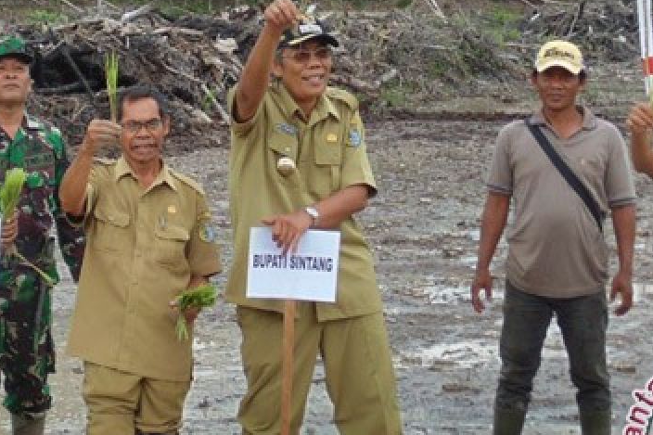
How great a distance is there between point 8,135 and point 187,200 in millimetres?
997

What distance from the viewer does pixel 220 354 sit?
809 centimetres

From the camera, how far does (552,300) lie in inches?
234

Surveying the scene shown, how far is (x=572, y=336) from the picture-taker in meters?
5.98

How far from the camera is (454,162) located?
51.3 ft

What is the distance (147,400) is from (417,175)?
985cm

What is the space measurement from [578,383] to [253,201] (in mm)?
1827

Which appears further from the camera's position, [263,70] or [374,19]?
[374,19]

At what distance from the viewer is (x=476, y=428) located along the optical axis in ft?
22.4

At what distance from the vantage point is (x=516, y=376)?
20.1 ft

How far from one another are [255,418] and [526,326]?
1.43 m

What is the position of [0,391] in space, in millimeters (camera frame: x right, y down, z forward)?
(-1739, 930, 7357)

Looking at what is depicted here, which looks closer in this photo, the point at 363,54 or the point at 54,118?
the point at 54,118

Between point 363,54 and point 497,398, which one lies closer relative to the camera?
point 497,398

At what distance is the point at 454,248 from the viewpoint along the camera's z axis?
1120 cm

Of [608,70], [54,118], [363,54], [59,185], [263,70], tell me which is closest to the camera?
[263,70]

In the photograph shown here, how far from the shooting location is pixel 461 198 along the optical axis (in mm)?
13474

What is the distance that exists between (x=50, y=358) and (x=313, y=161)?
1.62 metres

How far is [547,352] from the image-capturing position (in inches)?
323

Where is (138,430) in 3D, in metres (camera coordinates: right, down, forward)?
(-0.70, 0.79, 5.13)

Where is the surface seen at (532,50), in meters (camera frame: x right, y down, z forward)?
(3.99, -3.23, 26.88)

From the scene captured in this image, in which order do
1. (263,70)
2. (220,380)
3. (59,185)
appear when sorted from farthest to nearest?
(220,380)
(59,185)
(263,70)

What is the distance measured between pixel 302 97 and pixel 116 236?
2.86 ft
